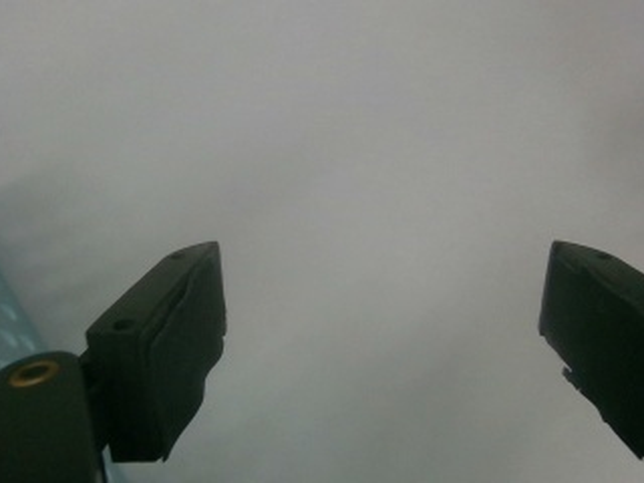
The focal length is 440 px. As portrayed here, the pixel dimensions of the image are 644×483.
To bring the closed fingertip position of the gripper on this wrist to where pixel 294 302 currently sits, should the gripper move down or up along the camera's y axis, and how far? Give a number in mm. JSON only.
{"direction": "down", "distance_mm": 24}

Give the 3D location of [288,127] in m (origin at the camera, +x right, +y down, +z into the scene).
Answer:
(-0.019, -0.066, 0.256)

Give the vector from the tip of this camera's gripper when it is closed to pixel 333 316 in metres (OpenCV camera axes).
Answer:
(-0.008, 0.032, 0.113)

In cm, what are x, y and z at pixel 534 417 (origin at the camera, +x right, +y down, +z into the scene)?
(11.5, 9.5, 23.0)

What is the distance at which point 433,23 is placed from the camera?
0.998 ft

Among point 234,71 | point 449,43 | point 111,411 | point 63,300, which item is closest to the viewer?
point 111,411

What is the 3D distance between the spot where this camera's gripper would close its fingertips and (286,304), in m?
0.12

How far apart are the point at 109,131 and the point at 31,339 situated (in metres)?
0.11

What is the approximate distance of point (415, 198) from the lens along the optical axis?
0.845 feet

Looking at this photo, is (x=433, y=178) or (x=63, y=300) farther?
(x=433, y=178)

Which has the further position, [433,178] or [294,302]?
[433,178]

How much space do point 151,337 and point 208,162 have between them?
7.29 inches

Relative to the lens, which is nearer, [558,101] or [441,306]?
[441,306]

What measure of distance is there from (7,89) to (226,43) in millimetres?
119

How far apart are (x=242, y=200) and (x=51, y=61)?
130 millimetres

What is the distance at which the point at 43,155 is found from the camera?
22.5 cm

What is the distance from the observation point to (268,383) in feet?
0.69

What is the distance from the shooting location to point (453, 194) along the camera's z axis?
26.4 centimetres

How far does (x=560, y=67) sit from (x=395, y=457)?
0.29m

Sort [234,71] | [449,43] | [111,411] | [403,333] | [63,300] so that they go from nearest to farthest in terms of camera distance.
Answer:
[111,411] → [63,300] → [403,333] → [234,71] → [449,43]

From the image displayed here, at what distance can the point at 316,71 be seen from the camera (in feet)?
0.89

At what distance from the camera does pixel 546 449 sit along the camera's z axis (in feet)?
0.74

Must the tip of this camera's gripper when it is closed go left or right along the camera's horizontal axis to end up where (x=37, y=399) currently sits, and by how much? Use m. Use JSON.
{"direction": "left", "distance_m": 0.052}

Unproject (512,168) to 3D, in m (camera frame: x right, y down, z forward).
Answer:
(0.124, -0.048, 0.278)

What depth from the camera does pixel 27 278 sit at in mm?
206

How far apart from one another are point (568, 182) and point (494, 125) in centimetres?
6.2

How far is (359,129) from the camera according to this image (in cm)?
26.5
